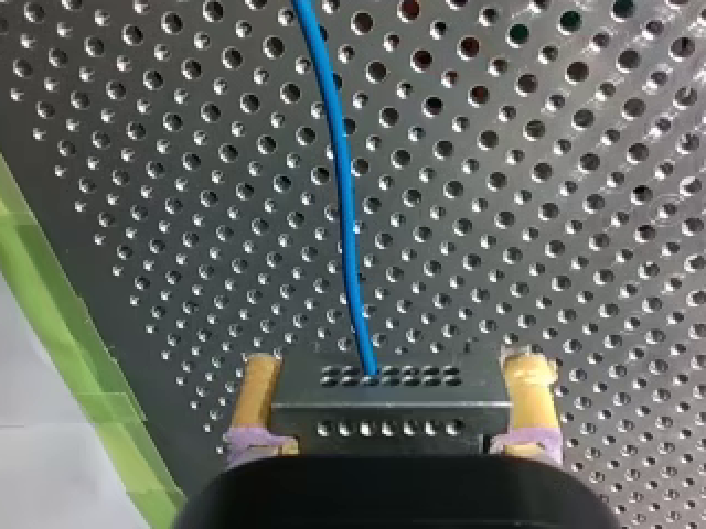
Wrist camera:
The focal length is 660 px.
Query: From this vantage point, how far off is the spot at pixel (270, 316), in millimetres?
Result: Looks like 367 millimetres.
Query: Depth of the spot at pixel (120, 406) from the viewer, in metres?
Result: Maybe 0.432 metres.
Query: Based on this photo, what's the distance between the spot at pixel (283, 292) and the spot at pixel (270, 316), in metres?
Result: Roughly 0.018 metres in a straight line.
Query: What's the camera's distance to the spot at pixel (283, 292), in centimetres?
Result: 35.8 centimetres, roughly.
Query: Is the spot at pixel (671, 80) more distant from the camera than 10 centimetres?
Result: yep
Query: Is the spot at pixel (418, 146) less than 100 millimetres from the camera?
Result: nope
